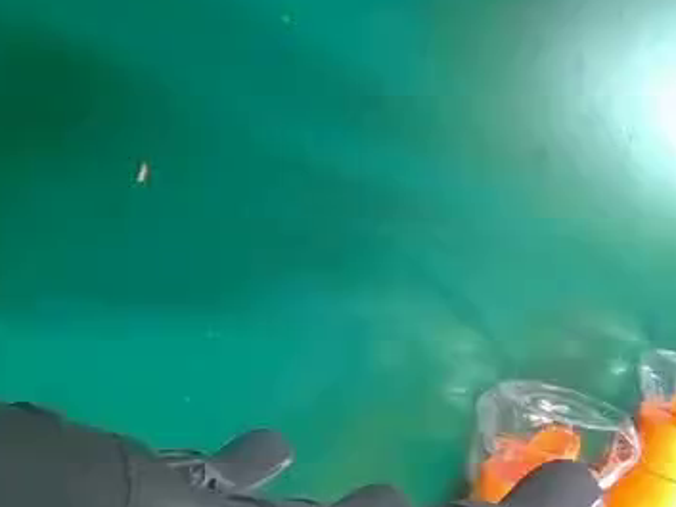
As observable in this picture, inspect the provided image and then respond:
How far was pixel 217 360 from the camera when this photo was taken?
222mm

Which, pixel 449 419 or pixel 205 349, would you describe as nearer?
pixel 205 349

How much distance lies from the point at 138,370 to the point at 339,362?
0.071 metres

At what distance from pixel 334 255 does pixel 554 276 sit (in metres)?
0.129

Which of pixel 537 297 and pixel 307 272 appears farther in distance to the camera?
pixel 537 297

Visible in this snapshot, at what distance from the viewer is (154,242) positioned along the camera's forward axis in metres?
0.200

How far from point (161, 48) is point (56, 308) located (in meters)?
0.062

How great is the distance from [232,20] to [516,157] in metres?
0.131

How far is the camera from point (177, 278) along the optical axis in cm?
20.7

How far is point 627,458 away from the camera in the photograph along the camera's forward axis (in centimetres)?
29.5

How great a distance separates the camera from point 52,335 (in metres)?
0.188

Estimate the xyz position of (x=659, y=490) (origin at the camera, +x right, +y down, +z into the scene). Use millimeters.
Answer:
(150, 111, 372)

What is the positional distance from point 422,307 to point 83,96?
0.138 meters

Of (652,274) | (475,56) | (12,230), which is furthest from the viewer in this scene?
(652,274)

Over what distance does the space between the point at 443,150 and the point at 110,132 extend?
0.379 ft

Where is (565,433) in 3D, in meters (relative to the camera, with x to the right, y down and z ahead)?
(0.086, 0.068, 0.305)

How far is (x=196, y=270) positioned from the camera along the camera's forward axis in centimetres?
21.0

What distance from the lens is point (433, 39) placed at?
24.8 cm

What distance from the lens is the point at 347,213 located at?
24.2 centimetres

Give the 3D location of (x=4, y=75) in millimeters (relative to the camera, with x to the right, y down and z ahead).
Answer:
(-65, -35, 167)

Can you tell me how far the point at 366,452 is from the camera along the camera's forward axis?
0.914 feet

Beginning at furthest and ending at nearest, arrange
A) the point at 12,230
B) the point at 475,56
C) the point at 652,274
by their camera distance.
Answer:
the point at 652,274 → the point at 475,56 → the point at 12,230
